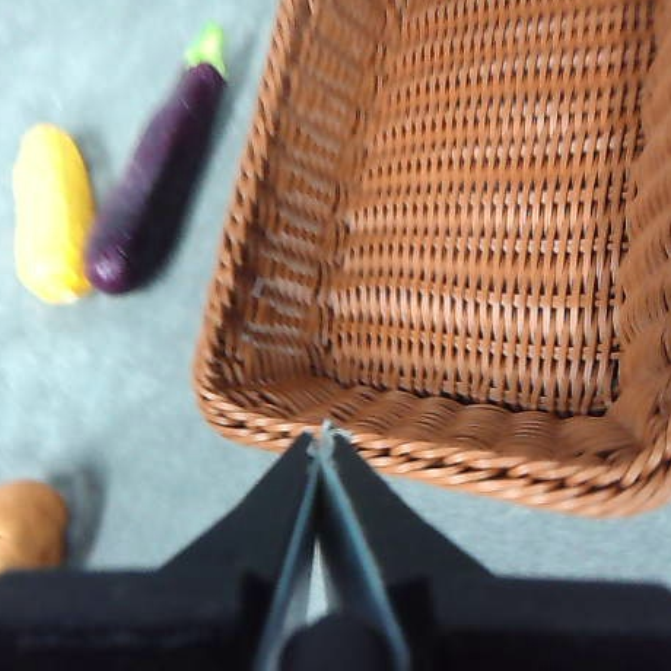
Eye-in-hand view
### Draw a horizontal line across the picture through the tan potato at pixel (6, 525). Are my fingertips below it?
No

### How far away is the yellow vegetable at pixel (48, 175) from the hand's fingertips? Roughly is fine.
Approximately 35 cm

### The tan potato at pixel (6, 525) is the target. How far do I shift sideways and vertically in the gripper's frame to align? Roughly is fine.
Left by 16 cm, down by 14 cm

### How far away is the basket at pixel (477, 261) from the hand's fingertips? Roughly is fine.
Approximately 18 cm

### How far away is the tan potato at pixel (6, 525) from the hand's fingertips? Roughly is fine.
Approximately 26 cm

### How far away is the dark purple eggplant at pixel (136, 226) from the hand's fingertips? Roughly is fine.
Approximately 27 cm

